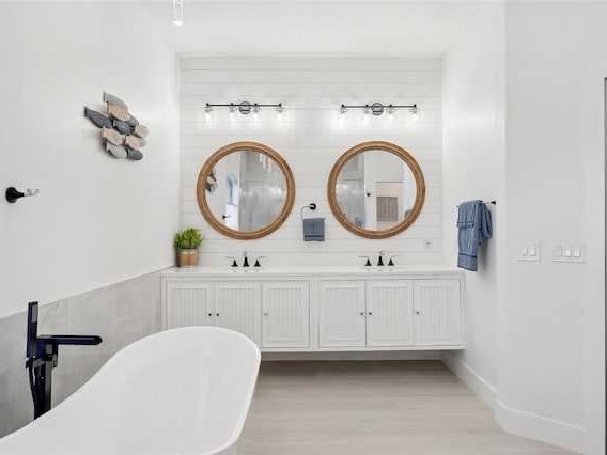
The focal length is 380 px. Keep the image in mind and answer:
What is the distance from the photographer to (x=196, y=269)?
355 cm

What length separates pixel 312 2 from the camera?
2923 millimetres

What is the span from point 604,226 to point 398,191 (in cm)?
186

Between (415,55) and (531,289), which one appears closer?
(531,289)

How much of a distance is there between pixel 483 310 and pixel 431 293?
0.48 metres

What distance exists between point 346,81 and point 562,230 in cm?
243

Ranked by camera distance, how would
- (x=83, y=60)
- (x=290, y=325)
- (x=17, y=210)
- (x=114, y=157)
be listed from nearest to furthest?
(x=17, y=210) < (x=83, y=60) < (x=114, y=157) < (x=290, y=325)

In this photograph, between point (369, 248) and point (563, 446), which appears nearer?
point (563, 446)

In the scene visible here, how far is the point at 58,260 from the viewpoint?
1940 mm

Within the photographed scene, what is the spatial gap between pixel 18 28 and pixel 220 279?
7.05 feet

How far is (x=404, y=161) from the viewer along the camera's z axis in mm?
3837

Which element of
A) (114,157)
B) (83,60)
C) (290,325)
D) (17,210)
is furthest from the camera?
(290,325)

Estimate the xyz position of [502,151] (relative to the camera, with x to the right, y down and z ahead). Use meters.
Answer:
(1.32, -0.51, 2.52)

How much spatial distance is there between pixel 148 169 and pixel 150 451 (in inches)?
79.2

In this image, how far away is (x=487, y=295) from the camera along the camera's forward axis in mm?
2837

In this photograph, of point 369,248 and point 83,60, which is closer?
point 83,60

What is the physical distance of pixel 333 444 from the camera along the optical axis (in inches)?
92.9

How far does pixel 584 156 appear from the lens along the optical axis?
226 centimetres

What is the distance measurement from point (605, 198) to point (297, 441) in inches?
92.6

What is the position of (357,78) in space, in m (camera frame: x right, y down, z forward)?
(0.55, -1.50, 3.86)

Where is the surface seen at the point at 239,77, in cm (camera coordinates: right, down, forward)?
(-63, -150, 385)

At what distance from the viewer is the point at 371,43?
3563 millimetres

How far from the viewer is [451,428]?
99.5 inches
